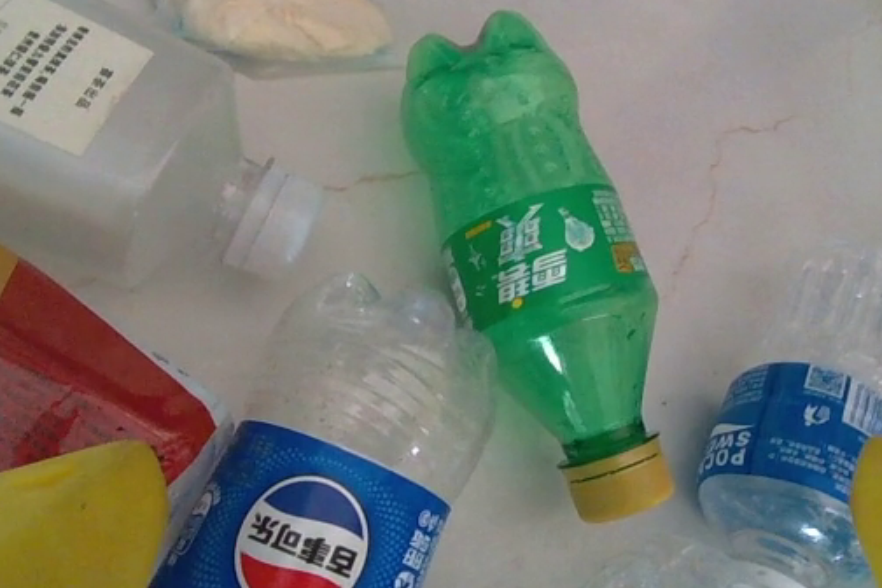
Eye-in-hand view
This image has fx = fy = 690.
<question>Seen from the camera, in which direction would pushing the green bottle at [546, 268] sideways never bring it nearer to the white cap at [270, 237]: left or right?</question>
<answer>right</answer>
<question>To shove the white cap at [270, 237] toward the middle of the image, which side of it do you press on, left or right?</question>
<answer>left</answer>
